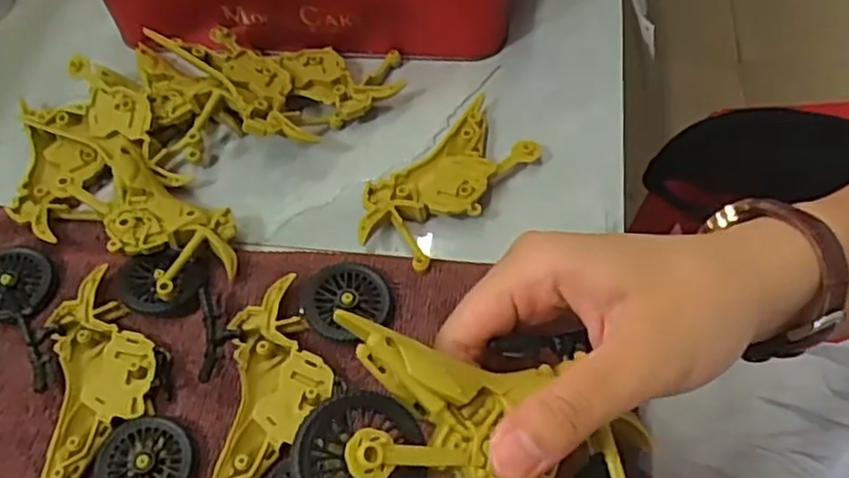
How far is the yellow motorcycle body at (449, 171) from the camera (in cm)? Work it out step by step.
Endpoints: (359, 243), (486, 119)
Actual size ≈ 8.7 cm
Size in pixels = √((486 − 359)² + (243 − 119)²) = 177 px
Focal length ≈ 720 px
Depth = focal length × actual size ÷ size in pixels = 720 × 8.7 ÷ 177 = 35.4 cm
